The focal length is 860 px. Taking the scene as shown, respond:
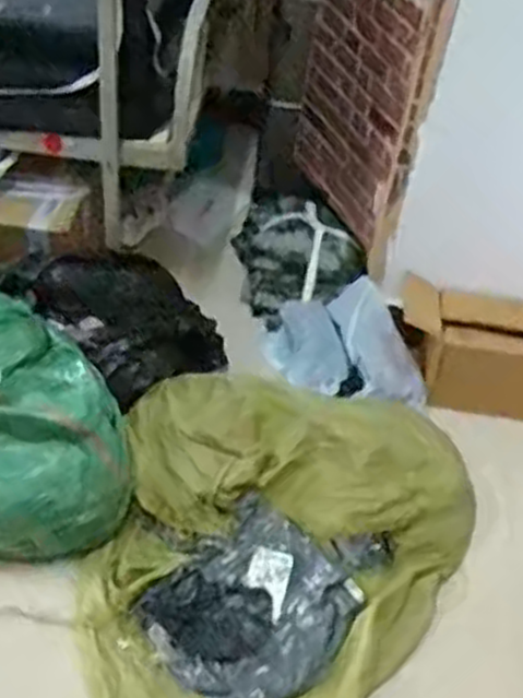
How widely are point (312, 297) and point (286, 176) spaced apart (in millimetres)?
372

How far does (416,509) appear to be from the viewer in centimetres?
166.1

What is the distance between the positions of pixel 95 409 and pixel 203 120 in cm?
116.9

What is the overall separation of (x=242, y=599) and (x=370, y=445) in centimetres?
38.4

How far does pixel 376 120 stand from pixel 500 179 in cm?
29.5

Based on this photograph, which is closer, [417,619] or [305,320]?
[417,619]

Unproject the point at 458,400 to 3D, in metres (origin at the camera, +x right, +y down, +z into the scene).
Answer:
(0.441, 0.118, 1.969)

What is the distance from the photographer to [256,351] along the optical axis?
2052mm

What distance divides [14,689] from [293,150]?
1.401 meters

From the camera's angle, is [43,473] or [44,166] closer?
[43,473]

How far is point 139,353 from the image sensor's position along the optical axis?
69.97 inches

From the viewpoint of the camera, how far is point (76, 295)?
1.724m

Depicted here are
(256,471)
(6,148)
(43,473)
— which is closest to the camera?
(43,473)

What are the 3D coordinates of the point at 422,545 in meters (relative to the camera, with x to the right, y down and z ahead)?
(0.303, 0.373, 1.631)

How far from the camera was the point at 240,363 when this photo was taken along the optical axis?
2.043 meters

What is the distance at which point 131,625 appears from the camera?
151.1 centimetres

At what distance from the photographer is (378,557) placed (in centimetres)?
158.2

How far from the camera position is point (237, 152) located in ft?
7.996

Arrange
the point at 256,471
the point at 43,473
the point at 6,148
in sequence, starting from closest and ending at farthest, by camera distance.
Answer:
the point at 43,473 < the point at 256,471 < the point at 6,148

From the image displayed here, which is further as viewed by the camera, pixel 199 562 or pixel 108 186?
pixel 108 186

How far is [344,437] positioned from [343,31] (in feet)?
2.916

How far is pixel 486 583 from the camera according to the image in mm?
1902

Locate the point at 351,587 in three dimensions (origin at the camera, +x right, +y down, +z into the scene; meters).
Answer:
(0.162, 0.432, 1.551)
